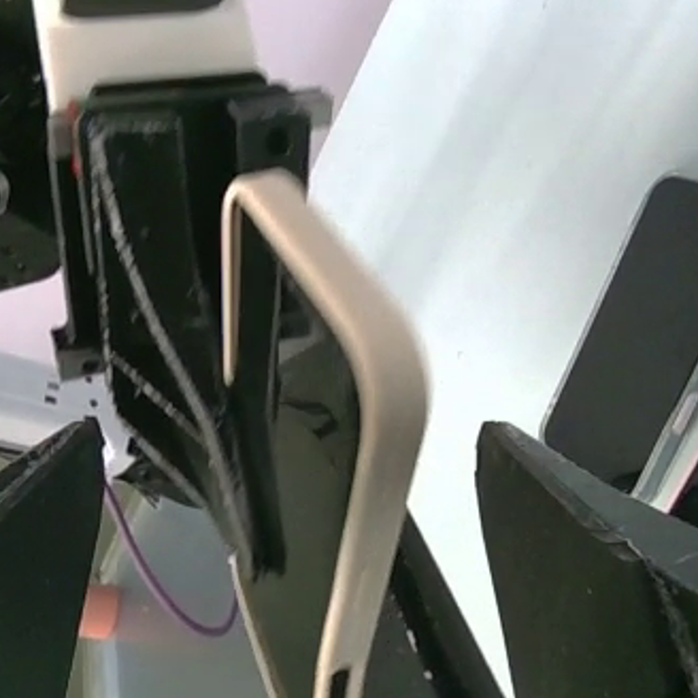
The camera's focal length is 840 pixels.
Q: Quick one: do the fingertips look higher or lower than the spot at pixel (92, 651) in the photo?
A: higher
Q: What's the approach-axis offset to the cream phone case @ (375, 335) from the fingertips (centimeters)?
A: around 0.8 centimetres
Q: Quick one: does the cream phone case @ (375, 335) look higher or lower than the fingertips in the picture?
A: higher
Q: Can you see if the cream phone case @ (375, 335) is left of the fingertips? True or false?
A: false
